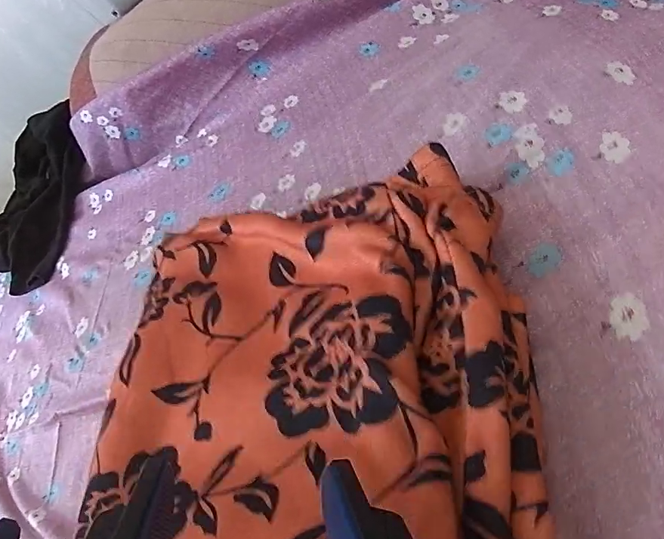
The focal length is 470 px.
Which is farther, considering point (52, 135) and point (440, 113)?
point (52, 135)

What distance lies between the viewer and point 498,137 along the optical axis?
0.301 m

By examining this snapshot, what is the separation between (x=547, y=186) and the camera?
0.255 metres

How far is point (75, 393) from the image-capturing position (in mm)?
369

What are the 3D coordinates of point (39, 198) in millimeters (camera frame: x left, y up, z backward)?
(456, 131, -632)

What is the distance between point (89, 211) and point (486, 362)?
24.72 inches

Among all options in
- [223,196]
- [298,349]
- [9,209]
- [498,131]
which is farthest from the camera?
[9,209]

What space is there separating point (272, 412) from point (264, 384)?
17mm

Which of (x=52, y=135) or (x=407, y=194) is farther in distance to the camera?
(x=52, y=135)

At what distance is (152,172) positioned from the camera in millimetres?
557

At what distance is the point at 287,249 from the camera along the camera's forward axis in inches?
10.57

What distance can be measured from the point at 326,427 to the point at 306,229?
11.5 cm

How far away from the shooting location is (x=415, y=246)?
0.220m

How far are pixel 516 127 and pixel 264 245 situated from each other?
194mm

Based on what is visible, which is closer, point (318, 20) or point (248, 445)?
point (248, 445)

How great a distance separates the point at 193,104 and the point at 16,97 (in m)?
0.573

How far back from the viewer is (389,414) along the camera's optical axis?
15.9 centimetres

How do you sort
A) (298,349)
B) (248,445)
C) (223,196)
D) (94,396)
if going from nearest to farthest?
(248,445), (298,349), (94,396), (223,196)

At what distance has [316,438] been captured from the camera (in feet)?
0.573

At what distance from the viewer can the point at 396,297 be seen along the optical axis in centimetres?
19.2

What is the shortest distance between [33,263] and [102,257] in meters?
0.202

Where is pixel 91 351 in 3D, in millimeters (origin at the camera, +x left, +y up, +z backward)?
(234, -76, -404)

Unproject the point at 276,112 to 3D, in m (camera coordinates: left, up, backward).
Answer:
(0.056, 0.176, -0.492)
